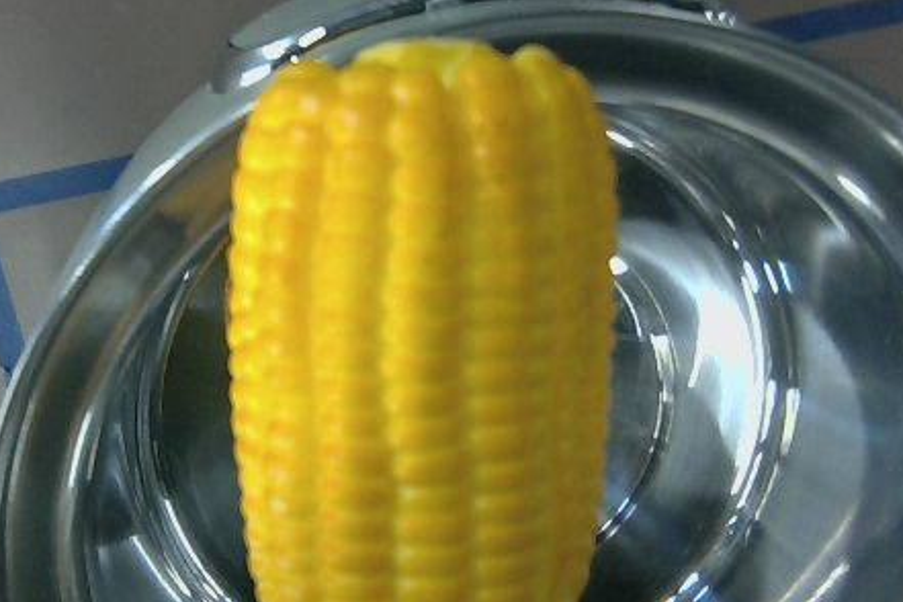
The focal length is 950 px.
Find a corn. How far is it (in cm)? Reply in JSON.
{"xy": [420, 295], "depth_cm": 10.6}
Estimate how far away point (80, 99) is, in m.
0.304
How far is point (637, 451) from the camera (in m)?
0.309
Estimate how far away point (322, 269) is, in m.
0.107
